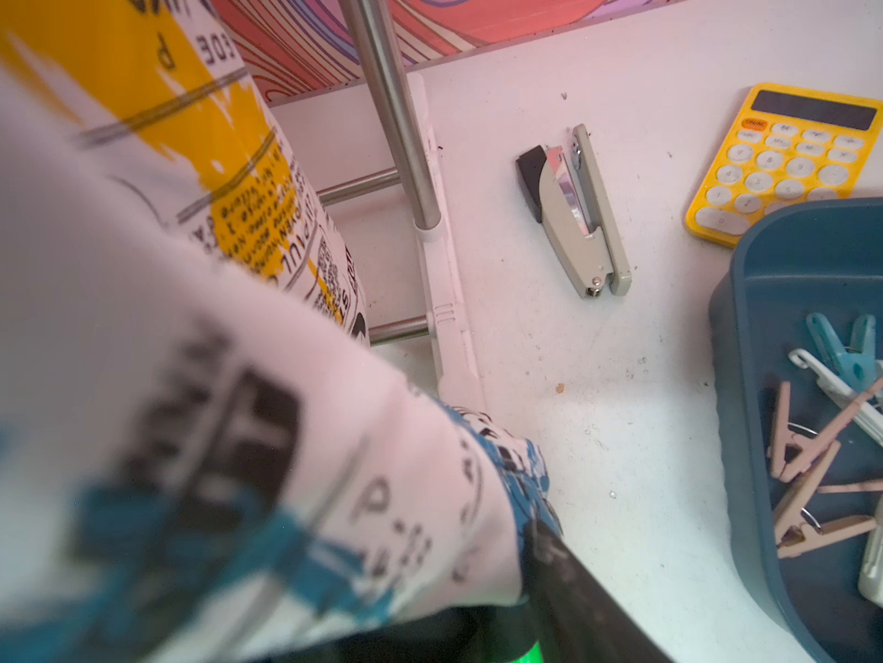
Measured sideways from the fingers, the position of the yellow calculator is 0.313m right.
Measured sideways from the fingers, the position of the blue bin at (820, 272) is 0.302m right.
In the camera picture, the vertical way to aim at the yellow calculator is up.
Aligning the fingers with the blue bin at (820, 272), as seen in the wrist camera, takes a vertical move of 0.004m up.
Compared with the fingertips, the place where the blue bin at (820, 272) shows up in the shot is higher.
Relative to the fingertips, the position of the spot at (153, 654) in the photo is lower.
